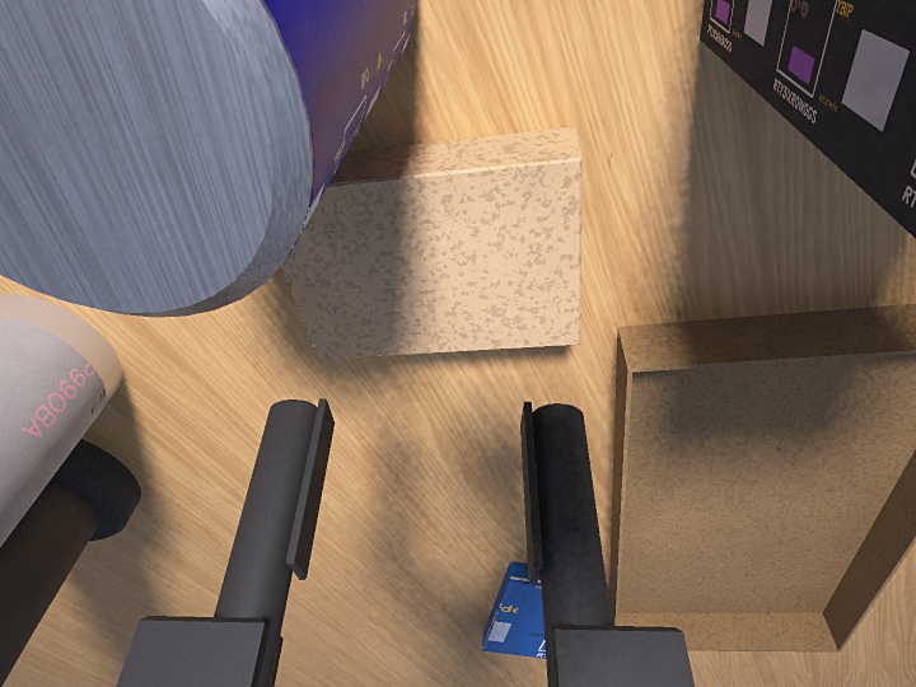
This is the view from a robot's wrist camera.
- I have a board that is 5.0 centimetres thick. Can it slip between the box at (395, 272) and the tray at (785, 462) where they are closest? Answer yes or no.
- no
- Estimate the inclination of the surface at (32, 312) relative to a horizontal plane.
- about 90°
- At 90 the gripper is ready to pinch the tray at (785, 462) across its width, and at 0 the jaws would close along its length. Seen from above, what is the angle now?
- about 81°
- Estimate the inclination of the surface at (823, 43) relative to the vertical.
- about 0°
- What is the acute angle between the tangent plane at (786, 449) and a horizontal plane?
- about 0°
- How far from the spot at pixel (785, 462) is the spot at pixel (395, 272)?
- about 22.5 centimetres
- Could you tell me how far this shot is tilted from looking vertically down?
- about 41°
